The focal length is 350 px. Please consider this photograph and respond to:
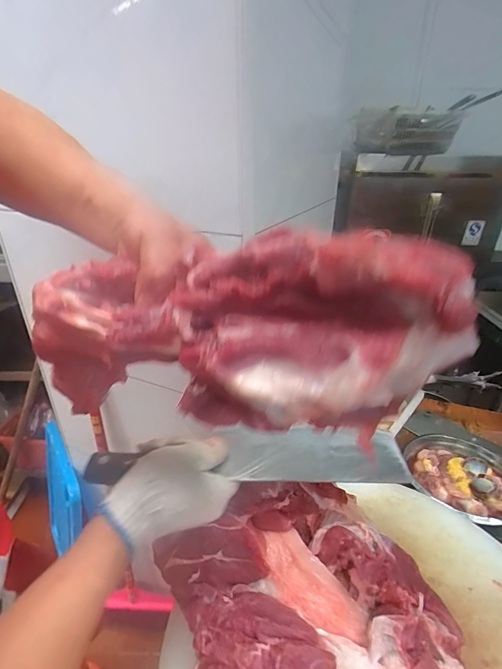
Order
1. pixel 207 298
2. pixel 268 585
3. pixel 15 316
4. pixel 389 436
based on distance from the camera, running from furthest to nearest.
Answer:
pixel 15 316
pixel 389 436
pixel 268 585
pixel 207 298

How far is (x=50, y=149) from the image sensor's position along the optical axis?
310mm

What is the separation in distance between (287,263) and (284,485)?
0.29m

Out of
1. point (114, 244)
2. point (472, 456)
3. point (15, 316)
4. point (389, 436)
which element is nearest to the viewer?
point (114, 244)

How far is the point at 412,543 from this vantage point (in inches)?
17.24

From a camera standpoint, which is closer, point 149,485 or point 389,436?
point 149,485

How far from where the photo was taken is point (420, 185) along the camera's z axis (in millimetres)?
1032

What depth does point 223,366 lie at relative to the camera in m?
0.20

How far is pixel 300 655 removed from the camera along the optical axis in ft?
0.95

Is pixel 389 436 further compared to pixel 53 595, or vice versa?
pixel 389 436

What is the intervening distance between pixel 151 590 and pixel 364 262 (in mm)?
1241

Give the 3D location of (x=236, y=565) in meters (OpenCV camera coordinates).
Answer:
(-0.015, 0.228, 0.344)

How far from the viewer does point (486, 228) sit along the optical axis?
3.669 ft

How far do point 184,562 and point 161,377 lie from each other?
362 millimetres

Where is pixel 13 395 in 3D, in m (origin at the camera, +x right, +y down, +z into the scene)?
(-1.012, 0.259, 1.486)

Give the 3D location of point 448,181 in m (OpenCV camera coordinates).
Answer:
(0.597, -0.465, 1.054)

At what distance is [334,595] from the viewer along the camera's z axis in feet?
1.10

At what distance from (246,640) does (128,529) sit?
14.8 centimetres

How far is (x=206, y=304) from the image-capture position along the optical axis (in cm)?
21.7

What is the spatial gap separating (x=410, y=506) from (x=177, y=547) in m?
0.32

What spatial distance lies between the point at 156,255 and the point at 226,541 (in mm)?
287

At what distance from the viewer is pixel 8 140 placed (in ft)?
1.00

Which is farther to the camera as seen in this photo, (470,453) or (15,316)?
(15,316)
